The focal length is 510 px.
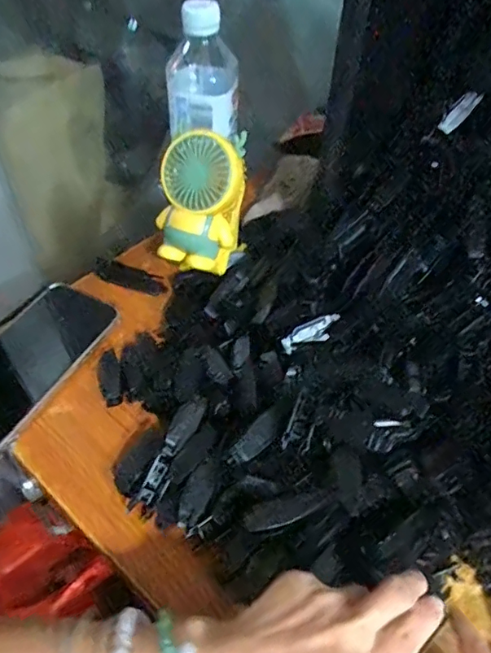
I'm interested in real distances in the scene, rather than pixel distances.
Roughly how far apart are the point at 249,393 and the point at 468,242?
9.33 inches

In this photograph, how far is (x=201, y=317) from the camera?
45.1 cm

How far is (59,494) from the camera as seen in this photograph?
14.32 inches

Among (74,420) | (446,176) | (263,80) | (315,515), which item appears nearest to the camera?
(315,515)

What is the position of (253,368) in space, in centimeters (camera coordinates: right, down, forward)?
(0.6, 3.2, 38.8)

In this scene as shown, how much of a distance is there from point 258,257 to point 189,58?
0.194 m

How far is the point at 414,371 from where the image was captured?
358mm

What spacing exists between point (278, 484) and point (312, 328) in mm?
114

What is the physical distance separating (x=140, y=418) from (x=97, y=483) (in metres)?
0.061

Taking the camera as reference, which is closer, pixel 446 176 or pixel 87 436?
pixel 87 436

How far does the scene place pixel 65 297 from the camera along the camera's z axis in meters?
0.508

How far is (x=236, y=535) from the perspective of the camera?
0.331 meters

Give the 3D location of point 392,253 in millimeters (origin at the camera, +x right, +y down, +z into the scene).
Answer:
(121, -60, 423)

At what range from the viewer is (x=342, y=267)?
0.424 m

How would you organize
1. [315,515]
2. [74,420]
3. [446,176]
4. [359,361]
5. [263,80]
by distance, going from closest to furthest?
[315,515], [359,361], [74,420], [446,176], [263,80]

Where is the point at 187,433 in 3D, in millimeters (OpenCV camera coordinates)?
(-42, 77, 372)

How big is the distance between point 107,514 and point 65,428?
0.080 meters

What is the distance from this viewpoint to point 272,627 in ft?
0.816

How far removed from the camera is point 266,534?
1.073ft

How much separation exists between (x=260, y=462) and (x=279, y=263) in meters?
0.190

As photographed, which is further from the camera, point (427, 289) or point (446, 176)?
point (446, 176)

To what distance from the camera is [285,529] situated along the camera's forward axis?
32.5cm

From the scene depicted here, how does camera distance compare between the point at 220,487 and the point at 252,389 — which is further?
the point at 252,389
